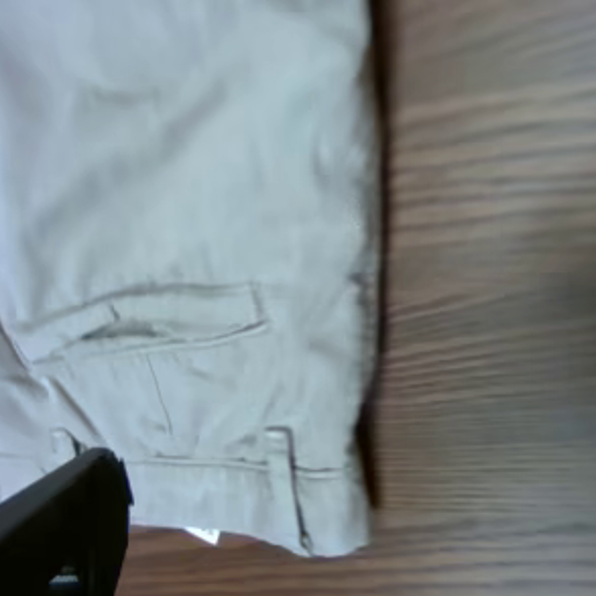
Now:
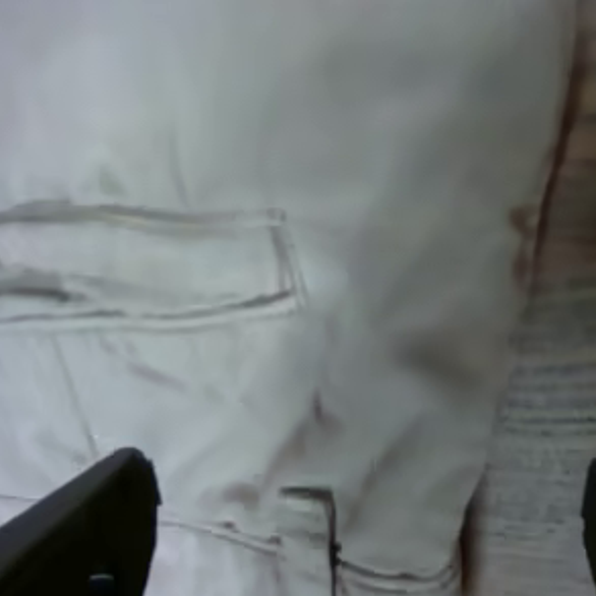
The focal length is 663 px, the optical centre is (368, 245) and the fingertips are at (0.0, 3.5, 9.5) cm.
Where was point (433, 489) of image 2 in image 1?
[336, 419]
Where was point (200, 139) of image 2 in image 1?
[219, 246]
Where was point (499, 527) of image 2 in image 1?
[389, 451]
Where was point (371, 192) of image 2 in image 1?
[294, 268]
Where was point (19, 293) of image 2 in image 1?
[129, 334]
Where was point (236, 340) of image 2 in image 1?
[238, 349]
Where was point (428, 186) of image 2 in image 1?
[314, 265]
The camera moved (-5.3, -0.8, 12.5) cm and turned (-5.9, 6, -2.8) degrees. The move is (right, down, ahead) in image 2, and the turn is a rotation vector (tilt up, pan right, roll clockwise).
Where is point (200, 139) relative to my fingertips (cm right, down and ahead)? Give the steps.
In image 1: (219, 246)
Lens distortion: small
Without the rotation = (219, 246) rotated by (5.9, -6, 2.8) degrees = (145, 167)
Disparity in x = 145 - 200 = -55 px
Pixels from centre = 145 - 368 = -223 px
Depth = (focal length * move right - pixels from centre * move ahead) / disparity = (663 * (-5.3) - (-223) * 12.5) / (-55) = (-3513.9 - (-2787.5)) / (-55) = -726.4 / (-55) = 13.2 cm
Right of the camera = (x - centre x) * depth / focal length = (200 - 368) * 13.2 / 663 = -3.3 cm
Down from the camera = (y - centre y) * depth / focal length = (139 - 245) * 13.2 / 663 = -2.1 cm
Offset = (right, down, depth) - fingertips = (-3.3, -2.1, 13.2) - (0.0, 3.5, 9.5) = (-3.3, -5.6, 3.7) cm
Between the fingers? no
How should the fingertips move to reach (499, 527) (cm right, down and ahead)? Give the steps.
In image 1: (389, 451)
Lens distortion: small
Without the rotation = (389, 451) rotated by (5.9, -6, 2.8) degrees = (312, 378)
Disparity in x = 312 - 499 = -187 px
Pixels from centre = 312 - 368 = -56 px
Depth = (focal length * move right - pixels from centre * move ahead) / disparity = (663 * (-5.3) - (-56) * 12.5) / (-187) = (-3513.9 - (-700)) / (-187) = -2813.9 / (-187) = 15.0 cm
Right of the camera = (x - centre x) * depth / focal length = (499 - 368) * 15.0 / 663 = 3.0 cm
Down from the camera = (y - centre y) * depth / focal length = (527 - 245) * 15.0 / 663 = 6.4 cm
Offset = (right, down, depth) - fingertips = (3.0, 6.4, 15.0) - (0.0, 3.5, 9.5) = (3.0, 2.9, 5.5) cm
Between the fingers? no
